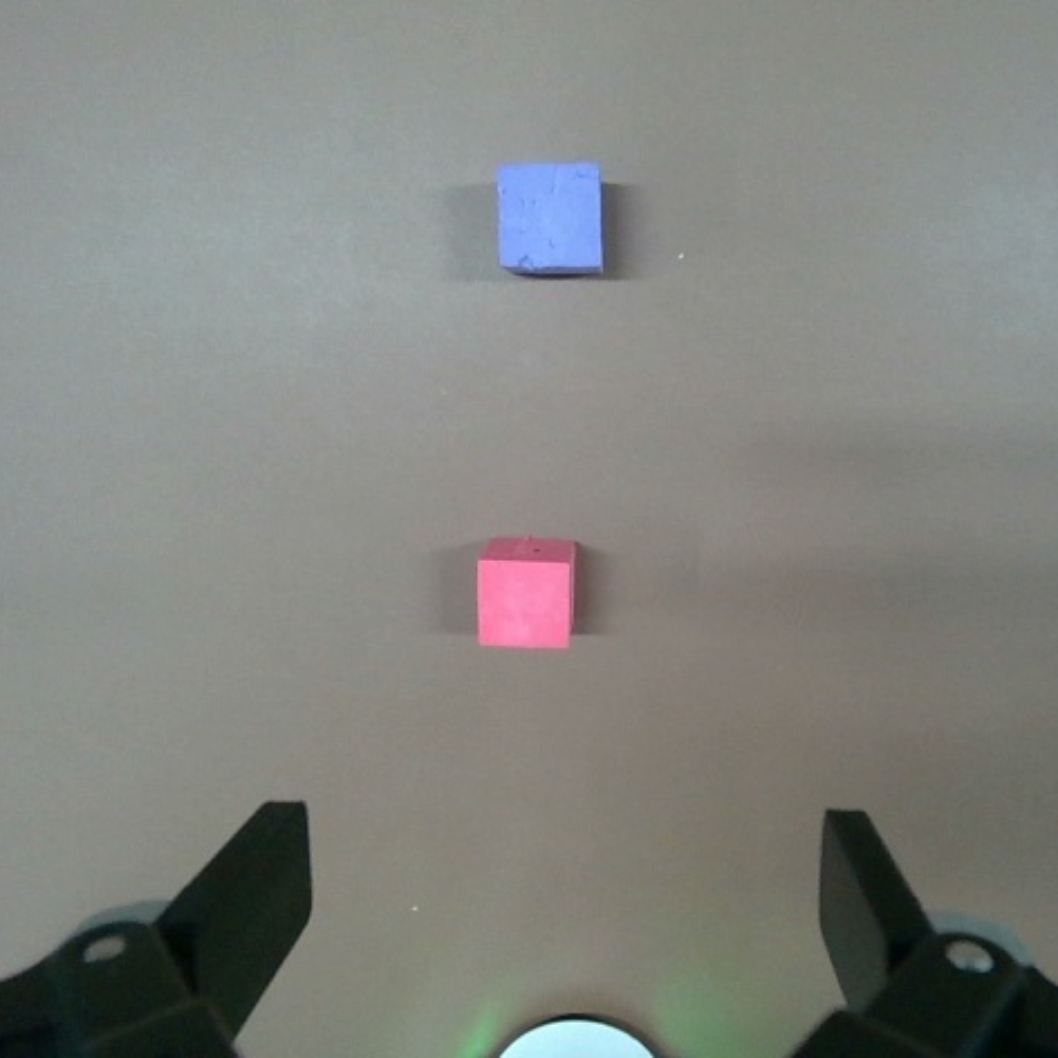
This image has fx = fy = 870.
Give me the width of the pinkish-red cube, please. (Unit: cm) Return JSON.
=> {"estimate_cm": 6.1}
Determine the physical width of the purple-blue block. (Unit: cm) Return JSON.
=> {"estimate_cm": 5.8}
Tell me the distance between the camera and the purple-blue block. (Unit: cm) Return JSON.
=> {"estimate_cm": 51.6}
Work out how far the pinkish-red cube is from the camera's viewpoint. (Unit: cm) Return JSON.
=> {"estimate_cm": 56.2}
